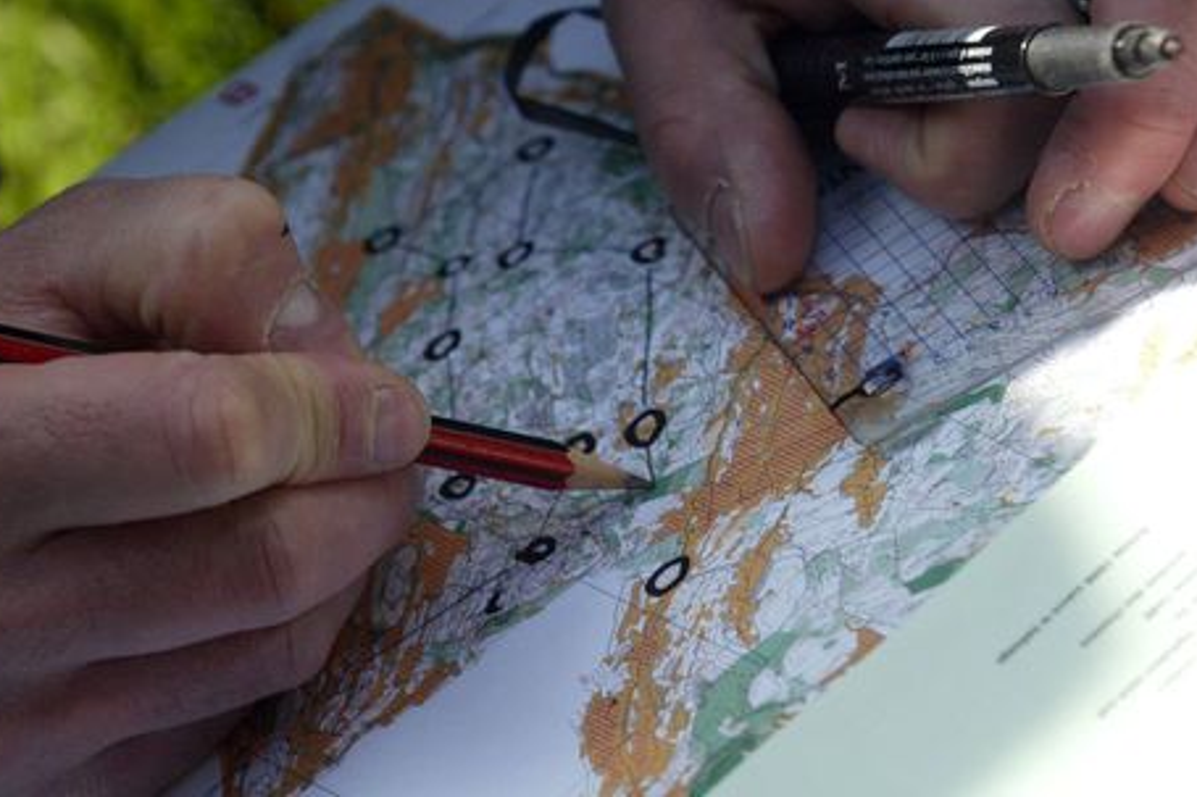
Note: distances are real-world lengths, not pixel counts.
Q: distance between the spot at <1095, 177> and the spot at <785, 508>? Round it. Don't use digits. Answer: Seven centimetres
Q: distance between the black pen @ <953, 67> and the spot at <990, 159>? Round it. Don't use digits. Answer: Two centimetres
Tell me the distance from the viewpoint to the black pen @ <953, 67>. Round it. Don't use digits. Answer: Forty-three centimetres
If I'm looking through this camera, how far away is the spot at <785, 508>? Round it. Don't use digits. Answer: Forty-three centimetres
